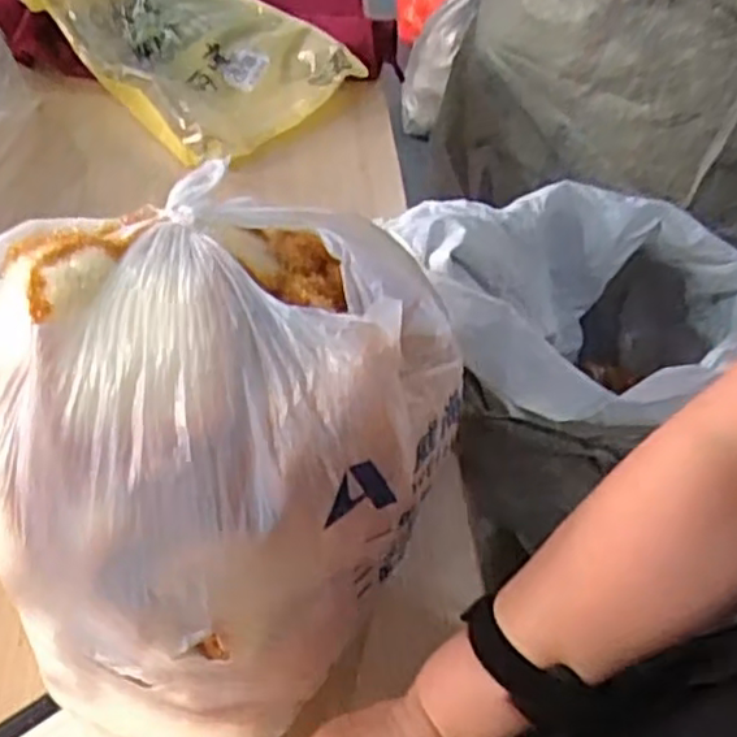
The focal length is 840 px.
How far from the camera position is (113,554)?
1.435 ft

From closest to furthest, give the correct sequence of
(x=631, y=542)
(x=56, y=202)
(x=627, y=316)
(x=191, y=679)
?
(x=631, y=542) → (x=191, y=679) → (x=56, y=202) → (x=627, y=316)

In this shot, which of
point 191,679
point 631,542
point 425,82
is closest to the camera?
point 631,542

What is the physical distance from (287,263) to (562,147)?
39.80 inches

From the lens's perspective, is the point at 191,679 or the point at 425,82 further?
the point at 425,82

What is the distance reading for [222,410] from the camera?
0.438m

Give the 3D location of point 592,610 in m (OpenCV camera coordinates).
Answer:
(0.104, 0.117, 0.433)

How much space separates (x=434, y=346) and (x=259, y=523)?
147mm

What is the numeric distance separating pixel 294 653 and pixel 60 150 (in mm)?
815

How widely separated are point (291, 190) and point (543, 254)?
1.155 ft

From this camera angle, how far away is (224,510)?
1.438 feet

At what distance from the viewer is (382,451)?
45.6cm

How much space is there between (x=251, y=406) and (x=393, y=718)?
0.205m

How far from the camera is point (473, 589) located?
72.4 centimetres

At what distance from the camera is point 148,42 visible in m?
1.171

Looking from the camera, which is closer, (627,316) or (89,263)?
(89,263)

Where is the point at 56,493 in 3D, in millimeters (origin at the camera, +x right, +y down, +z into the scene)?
(-170, 68, 434)

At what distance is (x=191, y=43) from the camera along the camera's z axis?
3.898ft

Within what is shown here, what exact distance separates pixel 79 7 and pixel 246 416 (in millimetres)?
943

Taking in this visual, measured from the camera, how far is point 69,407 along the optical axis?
0.441 metres

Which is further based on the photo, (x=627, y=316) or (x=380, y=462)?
(x=627, y=316)

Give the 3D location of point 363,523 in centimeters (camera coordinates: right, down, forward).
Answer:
(-0.5, 8.7, 47.9)

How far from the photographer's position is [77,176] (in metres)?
1.077
